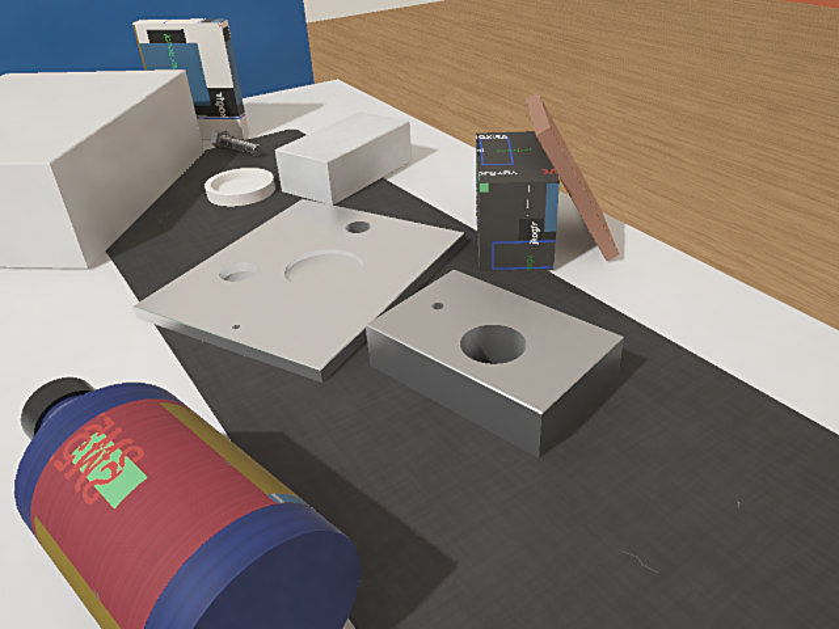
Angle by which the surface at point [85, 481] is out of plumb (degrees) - 62°
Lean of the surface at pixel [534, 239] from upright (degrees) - 0°
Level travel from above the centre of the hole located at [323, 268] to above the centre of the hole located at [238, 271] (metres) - 0.052 m
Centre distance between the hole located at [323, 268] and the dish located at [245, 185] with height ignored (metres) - 0.161 m
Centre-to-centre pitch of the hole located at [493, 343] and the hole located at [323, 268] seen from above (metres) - 0.140 m
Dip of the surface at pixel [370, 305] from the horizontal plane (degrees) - 0°
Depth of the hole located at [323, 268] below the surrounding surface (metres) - 0.003 m
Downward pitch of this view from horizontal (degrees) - 34°
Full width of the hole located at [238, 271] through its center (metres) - 0.023 m
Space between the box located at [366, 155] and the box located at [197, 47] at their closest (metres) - 0.116 m
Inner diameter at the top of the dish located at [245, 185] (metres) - 0.044 m
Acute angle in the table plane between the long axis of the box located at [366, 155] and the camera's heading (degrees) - 37°
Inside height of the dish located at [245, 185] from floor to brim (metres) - 0.007 m
